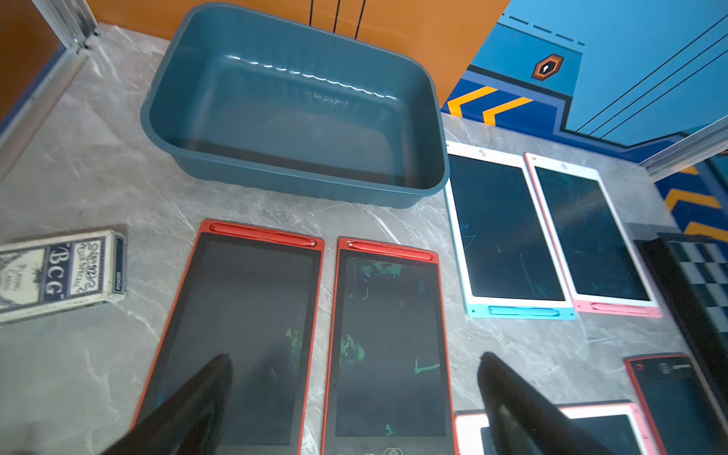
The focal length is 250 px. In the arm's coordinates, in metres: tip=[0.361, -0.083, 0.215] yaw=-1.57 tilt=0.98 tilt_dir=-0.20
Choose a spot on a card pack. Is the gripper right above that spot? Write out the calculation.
Card pack: at (59, 271)
Spot straight below the gripper: (302, 366)
Gap right in the picture: about -0.222 m
Gap up in the picture: about 0.070 m
Picture right, in the arm's axes = (cos(yaw), sin(yaw)) = (cos(-1.57), sin(-1.57)) = (0.001, -1.000)
Picture up, in the arm's axes = (-sin(yaw), cos(yaw)) = (1.000, 0.001)
Move = gap right * picture right + gap up * picture up = -0.222 * (0.001, -1.000) + 0.070 * (1.000, 0.001) = (0.070, 0.222) m
Target = tip + move = (0.361, -0.083) + (0.070, 0.222) = (0.431, 0.139) m
Distance to move = sqrt(0.070^2 + 0.222^2) = 0.233 m
Lined up (within 0.02 m)? 0.233 >= 0.02, so no
